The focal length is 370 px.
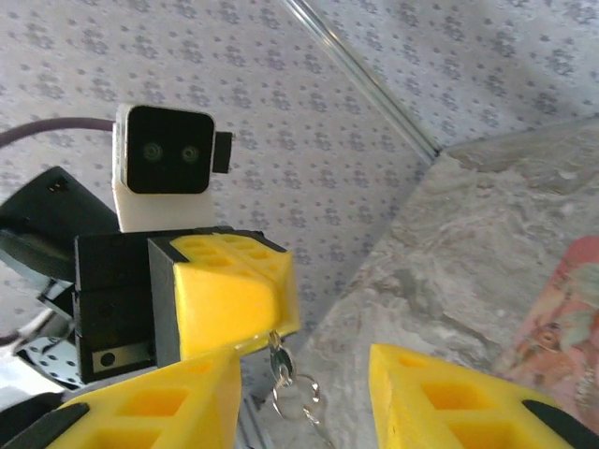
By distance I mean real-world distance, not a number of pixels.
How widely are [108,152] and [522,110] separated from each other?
0.774m

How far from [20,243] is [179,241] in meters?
0.122

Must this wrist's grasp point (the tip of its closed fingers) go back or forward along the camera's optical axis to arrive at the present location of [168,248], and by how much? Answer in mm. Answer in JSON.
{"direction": "forward", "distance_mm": 52}

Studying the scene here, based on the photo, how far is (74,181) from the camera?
234 millimetres

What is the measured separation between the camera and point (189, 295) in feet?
0.417

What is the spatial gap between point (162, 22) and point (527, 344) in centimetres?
79.5

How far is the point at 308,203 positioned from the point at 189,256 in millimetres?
703

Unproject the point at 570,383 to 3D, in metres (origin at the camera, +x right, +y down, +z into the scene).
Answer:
(0.207, 0.121, 0.278)

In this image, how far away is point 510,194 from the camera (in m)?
0.591

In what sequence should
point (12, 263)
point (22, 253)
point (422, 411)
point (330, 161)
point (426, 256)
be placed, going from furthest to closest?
1. point (330, 161)
2. point (426, 256)
3. point (12, 263)
4. point (22, 253)
5. point (422, 411)

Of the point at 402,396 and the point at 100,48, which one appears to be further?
the point at 100,48

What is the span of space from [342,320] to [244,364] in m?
0.251

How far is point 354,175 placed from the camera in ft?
2.863

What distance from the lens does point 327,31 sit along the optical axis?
31.77 inches

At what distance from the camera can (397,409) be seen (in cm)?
6.9

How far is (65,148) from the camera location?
66.4cm

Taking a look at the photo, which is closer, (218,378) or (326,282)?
(218,378)

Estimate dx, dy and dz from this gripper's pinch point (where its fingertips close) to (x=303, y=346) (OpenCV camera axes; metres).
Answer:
(0.005, 0.220, 0.674)

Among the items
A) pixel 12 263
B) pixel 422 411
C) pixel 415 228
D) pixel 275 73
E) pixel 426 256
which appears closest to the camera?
pixel 422 411

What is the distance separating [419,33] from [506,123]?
243 millimetres

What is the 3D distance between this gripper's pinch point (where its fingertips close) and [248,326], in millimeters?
35

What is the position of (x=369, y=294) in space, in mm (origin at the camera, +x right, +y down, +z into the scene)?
(133, 135, 710)

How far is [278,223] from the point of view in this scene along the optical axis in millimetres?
806

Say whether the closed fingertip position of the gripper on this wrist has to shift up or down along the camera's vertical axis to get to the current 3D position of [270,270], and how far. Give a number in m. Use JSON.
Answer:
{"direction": "up", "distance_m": 0.019}

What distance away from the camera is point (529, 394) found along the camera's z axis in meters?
0.065

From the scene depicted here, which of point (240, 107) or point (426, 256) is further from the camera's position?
point (240, 107)

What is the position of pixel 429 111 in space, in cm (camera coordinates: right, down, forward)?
(29.4, -26.0, 83.4)
